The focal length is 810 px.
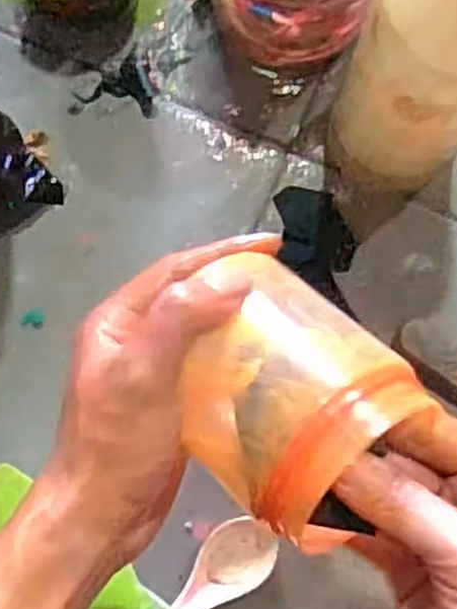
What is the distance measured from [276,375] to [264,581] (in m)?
0.272

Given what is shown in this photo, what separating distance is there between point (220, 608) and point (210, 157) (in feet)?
0.994

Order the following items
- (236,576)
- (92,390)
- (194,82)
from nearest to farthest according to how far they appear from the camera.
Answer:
1. (92,390)
2. (236,576)
3. (194,82)

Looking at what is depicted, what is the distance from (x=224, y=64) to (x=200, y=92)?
0.082 ft

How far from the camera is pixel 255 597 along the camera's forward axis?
20.20 inches

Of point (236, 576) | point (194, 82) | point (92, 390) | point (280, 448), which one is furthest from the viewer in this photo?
point (194, 82)

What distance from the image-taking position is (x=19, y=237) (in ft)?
1.798

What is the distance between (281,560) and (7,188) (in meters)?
0.303

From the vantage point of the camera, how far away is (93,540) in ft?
0.991

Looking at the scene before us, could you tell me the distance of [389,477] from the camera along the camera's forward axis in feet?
0.933

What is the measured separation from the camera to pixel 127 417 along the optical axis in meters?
0.294

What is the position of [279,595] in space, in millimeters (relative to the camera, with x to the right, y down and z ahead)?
(32, 187, 515)

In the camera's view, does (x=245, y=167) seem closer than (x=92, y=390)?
No

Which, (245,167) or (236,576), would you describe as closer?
(236,576)

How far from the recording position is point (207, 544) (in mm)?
512

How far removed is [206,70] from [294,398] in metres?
0.343

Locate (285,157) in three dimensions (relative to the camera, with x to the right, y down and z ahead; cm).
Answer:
(3.8, -10.2, 56.8)

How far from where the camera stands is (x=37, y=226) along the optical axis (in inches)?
21.69

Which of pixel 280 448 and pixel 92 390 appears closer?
pixel 280 448

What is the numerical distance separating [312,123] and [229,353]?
302mm

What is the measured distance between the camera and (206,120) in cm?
56.7

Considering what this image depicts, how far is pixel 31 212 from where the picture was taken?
0.548 m

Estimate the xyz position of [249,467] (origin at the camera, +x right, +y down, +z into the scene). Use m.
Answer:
(0.007, 0.059, 0.288)
